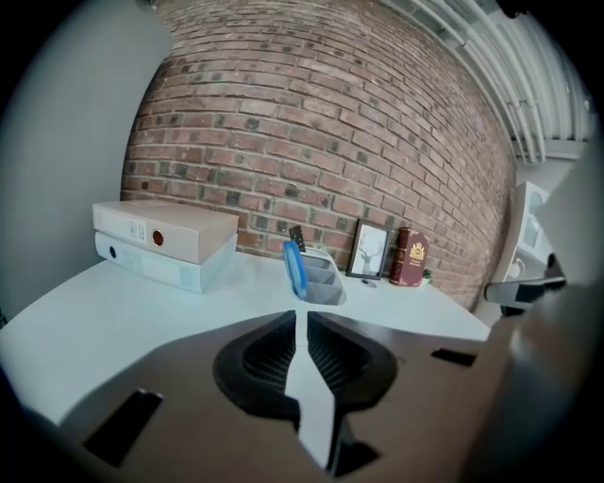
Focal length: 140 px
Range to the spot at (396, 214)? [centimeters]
approx. 49.4 centimeters

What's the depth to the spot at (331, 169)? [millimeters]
approx. 419 millimeters

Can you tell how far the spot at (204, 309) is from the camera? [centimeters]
approx. 19.7 centimeters

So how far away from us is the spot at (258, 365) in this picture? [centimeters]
approx. 5.7 centimeters

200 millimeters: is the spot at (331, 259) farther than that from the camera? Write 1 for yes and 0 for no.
1

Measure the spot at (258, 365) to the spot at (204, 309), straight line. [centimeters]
approx. 20.4 centimeters

